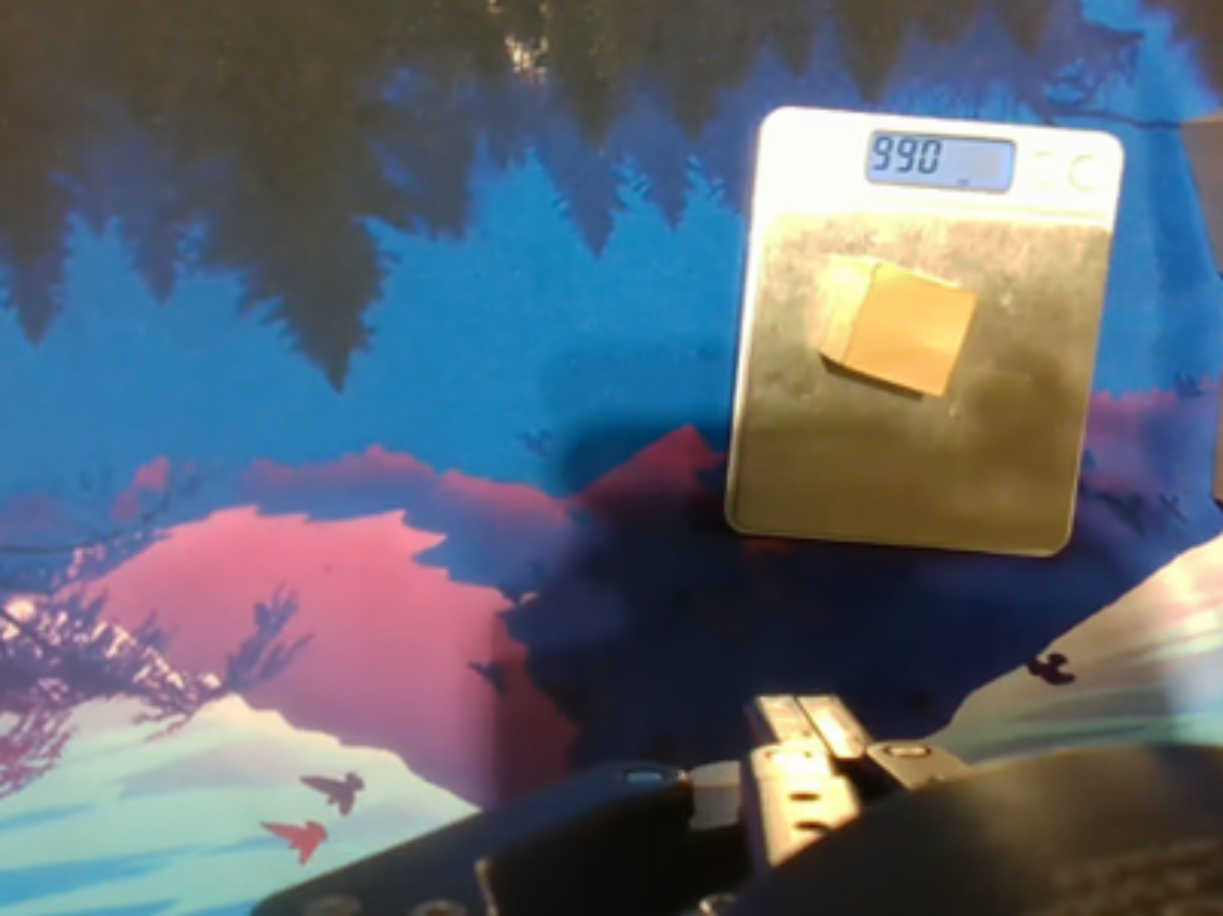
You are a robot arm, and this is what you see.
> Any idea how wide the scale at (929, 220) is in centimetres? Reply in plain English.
The breadth of the scale at (929, 220) is about 10.4 centimetres.
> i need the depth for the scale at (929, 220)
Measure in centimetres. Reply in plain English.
The estimated depth of the scale at (929, 220) from the camera is 40.3 centimetres.
